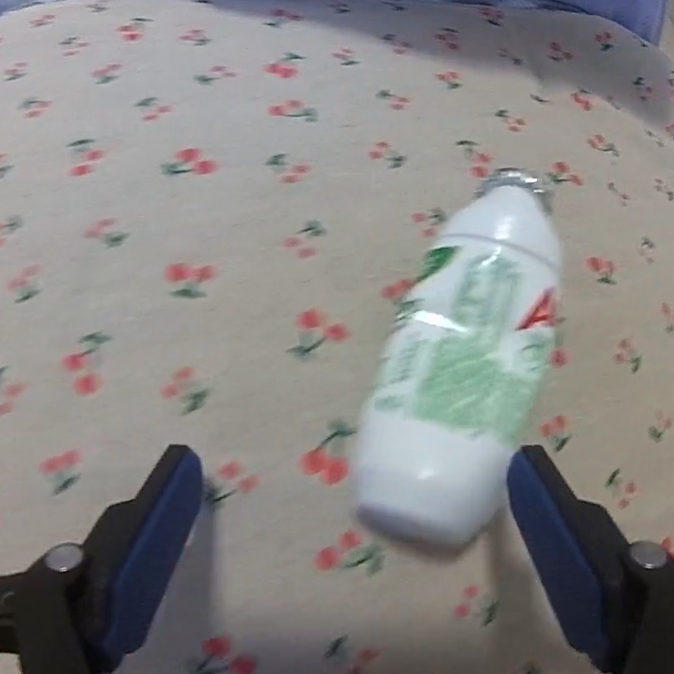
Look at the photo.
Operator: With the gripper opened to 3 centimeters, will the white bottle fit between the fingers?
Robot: no
